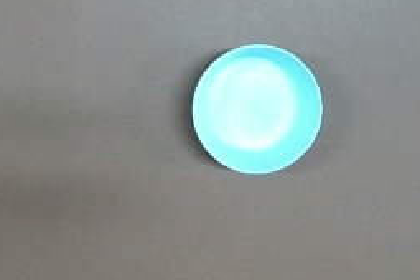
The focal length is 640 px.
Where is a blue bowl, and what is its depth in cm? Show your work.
Location: (257, 111)
Endpoints: (191, 109), (323, 109)
Apparent size = 323 - 191 = 132 px
Actual size ≈ 12.3 cm
Distance = focal length × actual size / apparent size = 640 × 12.3 / 132 = 59.6 cm
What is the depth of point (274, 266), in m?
0.64
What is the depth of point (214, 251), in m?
0.64
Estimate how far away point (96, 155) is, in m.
0.63
